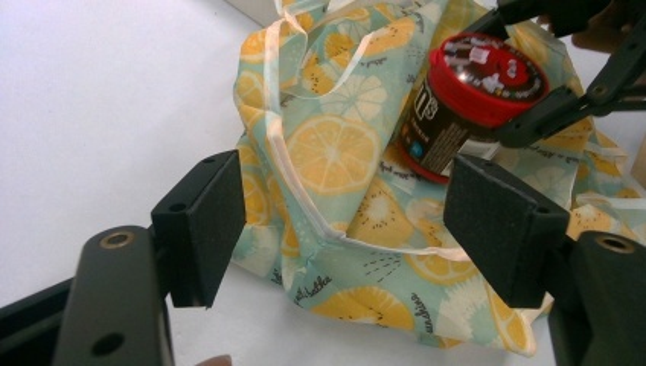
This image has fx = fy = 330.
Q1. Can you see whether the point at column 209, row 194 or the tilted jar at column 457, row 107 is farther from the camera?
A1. Looks like the tilted jar at column 457, row 107.

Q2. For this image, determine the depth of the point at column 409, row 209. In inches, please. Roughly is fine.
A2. Looks like 8 in.

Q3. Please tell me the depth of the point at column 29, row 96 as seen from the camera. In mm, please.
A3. I'd say 232 mm.

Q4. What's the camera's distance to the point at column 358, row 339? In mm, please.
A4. About 178 mm from the camera.

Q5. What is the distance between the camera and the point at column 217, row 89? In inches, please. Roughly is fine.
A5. Roughly 10 in from the viewpoint.

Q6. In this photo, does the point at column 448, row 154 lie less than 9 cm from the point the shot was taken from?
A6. No

